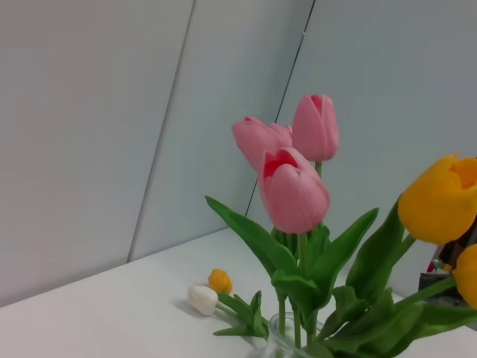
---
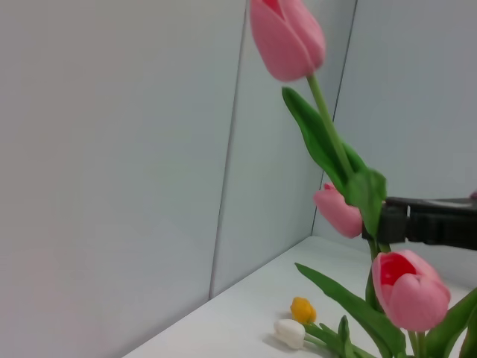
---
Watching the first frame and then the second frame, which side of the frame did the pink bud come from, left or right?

left

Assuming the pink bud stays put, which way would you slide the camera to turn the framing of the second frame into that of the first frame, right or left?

right

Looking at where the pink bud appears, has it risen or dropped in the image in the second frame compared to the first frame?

dropped

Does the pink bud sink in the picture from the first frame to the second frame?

yes

